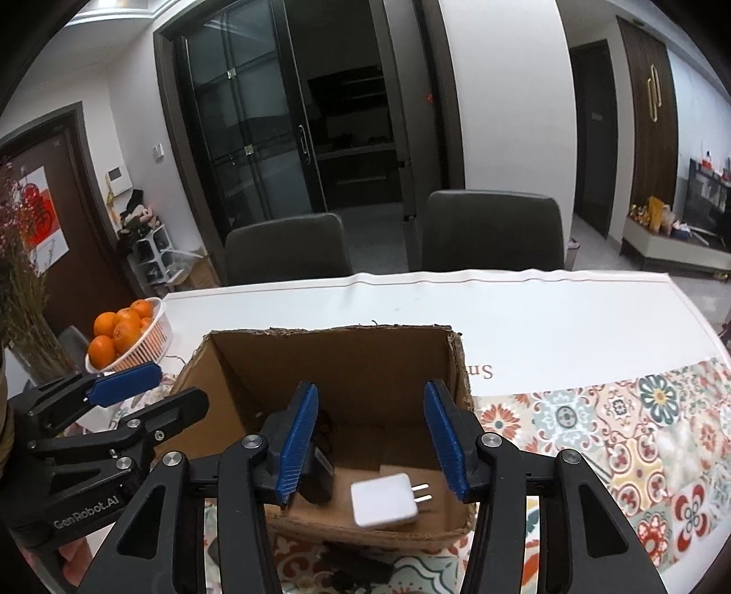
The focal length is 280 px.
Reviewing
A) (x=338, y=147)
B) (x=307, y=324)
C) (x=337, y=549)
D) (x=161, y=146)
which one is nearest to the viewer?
(x=337, y=549)

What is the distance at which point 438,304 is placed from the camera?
47.1 centimetres

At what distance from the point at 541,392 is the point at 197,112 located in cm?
193.2

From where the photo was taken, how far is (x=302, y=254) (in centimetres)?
64.7

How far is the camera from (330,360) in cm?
23.9

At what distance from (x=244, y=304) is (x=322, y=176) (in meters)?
2.909

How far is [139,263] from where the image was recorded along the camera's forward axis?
1.441 m

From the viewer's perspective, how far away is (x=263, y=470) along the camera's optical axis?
6.7 cm

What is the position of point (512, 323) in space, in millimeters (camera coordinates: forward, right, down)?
(401, 224, 14)

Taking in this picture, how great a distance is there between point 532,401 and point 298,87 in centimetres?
150.9

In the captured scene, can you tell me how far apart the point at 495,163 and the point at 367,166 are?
213.5cm

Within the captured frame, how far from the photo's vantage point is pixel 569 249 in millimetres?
1448

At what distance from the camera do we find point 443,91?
88.4 centimetres

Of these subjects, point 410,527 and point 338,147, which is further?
point 338,147

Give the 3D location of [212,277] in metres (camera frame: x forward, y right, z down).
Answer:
(1.651, -1.042, -0.246)

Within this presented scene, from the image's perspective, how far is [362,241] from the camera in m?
2.448

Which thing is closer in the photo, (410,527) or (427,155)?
(410,527)
